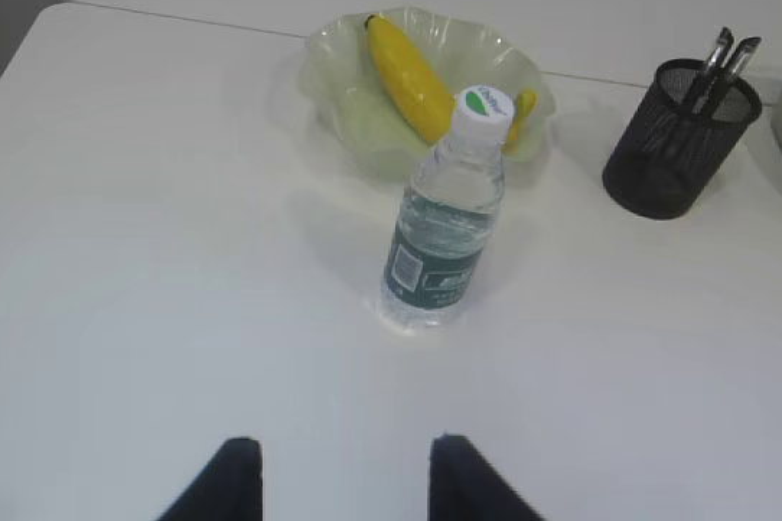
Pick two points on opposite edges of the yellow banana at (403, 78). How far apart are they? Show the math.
True size ≈ 4.1 cm
Edge pixels: (387, 91), (426, 61)
Size in pixels = √((426 - 387)² + (91 - 61)²) = 49 px
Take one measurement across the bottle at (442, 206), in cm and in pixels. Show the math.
True size ≈ 5.7 cm
Edge pixels: (404, 194), (493, 224)
Size in pixels = √((493 - 404)² + (224 - 194)²) = 94 px
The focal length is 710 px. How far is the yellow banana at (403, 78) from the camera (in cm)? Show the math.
Distance = focal length × true size / size in pixels = 710 × 4.1 / 49 = 59.4 cm
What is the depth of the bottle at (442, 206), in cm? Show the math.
Distance = focal length × true size / size in pixels = 710 × 5.7 / 94 = 43.1 cm
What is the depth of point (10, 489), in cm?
40.4
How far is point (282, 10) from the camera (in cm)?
73.5
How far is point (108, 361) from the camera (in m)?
0.462
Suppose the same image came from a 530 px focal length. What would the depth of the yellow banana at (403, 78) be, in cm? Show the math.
Distance = focal length × true size / size in pixels = 530 × 4.1 / 49 = 44.3 cm
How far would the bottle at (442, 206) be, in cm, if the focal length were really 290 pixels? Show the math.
Distance = focal length × true size / size in pixels = 290 × 5.7 / 94 = 17.6 cm
